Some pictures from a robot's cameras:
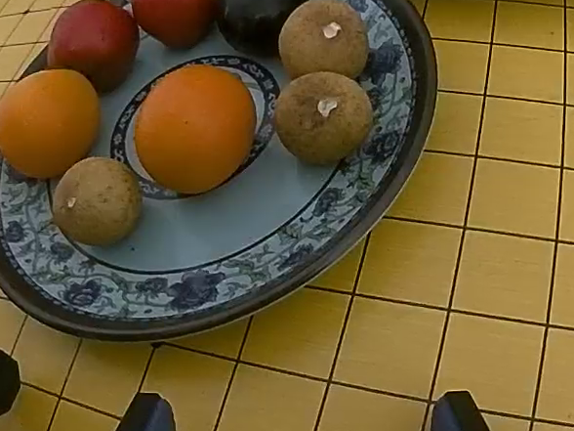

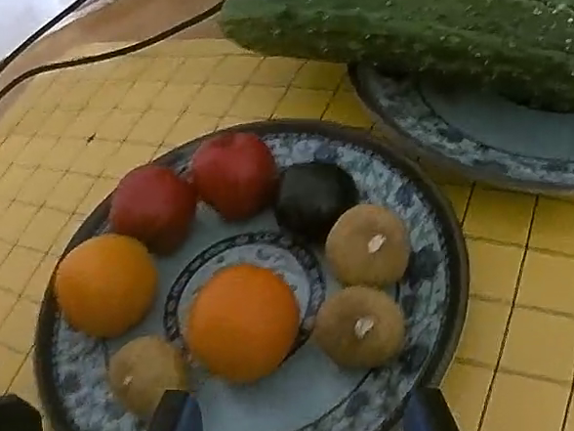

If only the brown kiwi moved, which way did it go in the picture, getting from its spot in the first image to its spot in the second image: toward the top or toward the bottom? toward the bottom
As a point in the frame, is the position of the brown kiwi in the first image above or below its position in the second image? above
